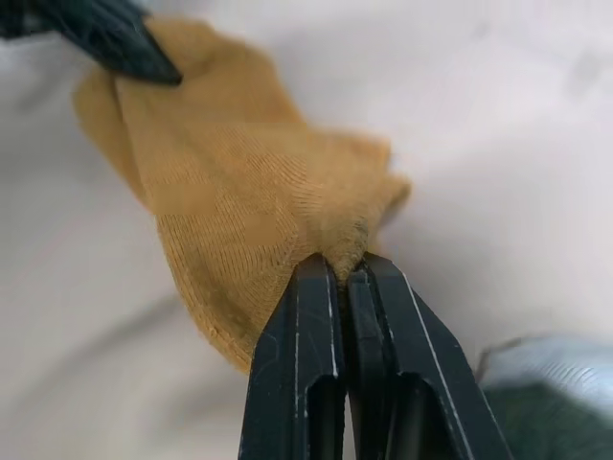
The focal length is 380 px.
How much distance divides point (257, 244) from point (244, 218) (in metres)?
0.011

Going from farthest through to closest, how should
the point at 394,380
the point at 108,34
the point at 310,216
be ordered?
the point at 108,34
the point at 310,216
the point at 394,380

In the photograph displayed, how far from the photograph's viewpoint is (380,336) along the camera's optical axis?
0.209 ft

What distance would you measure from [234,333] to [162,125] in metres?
0.094

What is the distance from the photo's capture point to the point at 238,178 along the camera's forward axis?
12.7cm

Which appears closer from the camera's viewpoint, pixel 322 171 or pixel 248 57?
pixel 322 171

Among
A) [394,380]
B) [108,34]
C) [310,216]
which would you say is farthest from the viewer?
[108,34]

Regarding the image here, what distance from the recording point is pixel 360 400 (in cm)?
6.0

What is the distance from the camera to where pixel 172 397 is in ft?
0.347

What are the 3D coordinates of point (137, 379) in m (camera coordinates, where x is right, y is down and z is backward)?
(-0.048, 0.045, -0.111)

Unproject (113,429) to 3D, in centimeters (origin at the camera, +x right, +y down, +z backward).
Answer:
(-5.3, 5.7, -10.6)

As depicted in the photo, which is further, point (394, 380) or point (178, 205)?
point (178, 205)

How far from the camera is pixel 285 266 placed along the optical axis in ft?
0.343

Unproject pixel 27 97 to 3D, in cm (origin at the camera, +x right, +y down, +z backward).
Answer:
(-13.9, -6.7, -18.9)

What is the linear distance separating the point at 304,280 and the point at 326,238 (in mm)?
24

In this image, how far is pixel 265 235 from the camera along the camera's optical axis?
0.112 metres

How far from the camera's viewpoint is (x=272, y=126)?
151 mm

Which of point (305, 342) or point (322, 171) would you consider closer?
point (305, 342)

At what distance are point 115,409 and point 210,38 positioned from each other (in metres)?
0.154

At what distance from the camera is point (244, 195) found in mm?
122

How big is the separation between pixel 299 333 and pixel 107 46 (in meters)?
0.152

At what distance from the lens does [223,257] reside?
0.112 m

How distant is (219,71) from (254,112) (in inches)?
1.18
